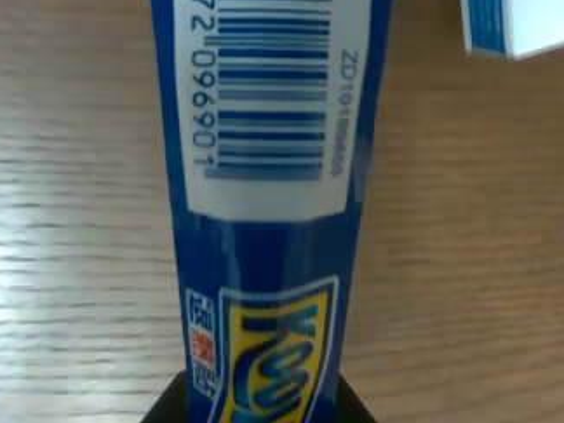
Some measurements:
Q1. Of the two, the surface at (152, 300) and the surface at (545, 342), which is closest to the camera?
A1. surface at (152, 300)

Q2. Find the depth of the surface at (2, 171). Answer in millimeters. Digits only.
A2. 154

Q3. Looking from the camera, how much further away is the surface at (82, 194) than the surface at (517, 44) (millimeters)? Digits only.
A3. 24

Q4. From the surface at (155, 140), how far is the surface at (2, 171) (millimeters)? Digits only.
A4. 44

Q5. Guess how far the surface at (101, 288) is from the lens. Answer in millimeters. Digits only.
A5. 174

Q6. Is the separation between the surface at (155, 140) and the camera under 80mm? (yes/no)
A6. No

